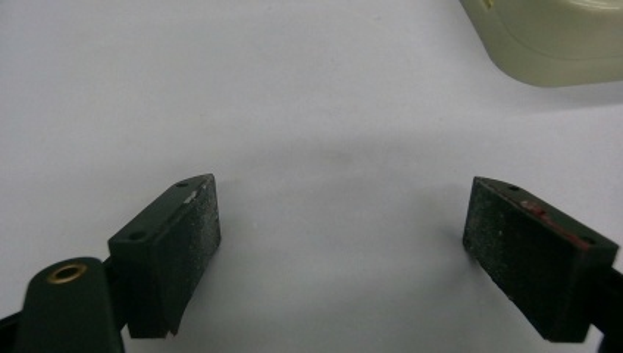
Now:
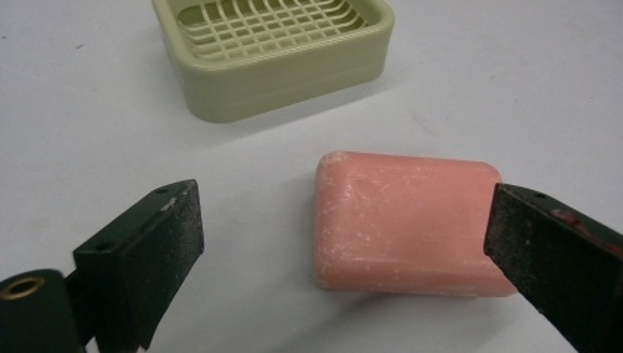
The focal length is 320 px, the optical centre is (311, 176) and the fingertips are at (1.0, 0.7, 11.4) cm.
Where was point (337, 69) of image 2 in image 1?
out of view
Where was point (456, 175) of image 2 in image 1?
out of view
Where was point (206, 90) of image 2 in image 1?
[565, 37]
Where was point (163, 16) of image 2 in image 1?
out of view
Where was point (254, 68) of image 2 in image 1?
out of view
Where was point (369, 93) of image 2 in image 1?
out of view
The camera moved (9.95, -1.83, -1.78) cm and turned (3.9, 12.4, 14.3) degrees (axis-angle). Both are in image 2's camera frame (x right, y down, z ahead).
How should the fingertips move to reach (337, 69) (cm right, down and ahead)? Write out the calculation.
Same point in image 1: out of view, so can't triangulate
Depth by eye ≈ 17.4 cm
Right of the camera = (x − centre x) × depth / focal length = (337 − 311) × 17.4 / 320 = 1.4 cm
Down from the camera = (y − centre y) × depth / focal length = (69 − 176) × 17.4 / 320 = -5.8 cm
Offset = (right, down, depth) − fingertips = (1.4, -5.8, 17.4) − (1.0, 0.7, 11.4) = (0.4, -6.5, 6.0) cm
Would the fingertips close on that exact spot? no
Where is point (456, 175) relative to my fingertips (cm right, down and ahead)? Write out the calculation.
Same point in image 1: out of view, so can't triangulate
Depth by eye ≈ 12.5 cm
Right of the camera = (x − centre x) × depth / focal length = (456 − 311) × 12.5 / 320 = 5.7 cm
Down from the camera = (y − centre y) × depth / focal length = (175 − 176) × 12.5 / 320 = 0.0 cm
Offset = (right, down, depth) − fingertips = (5.7, 0.0, 12.5) − (1.0, 0.7, 11.4) = (4.7, -0.7, 1.1) cm
Would the fingertips close on that exact spot? maybe
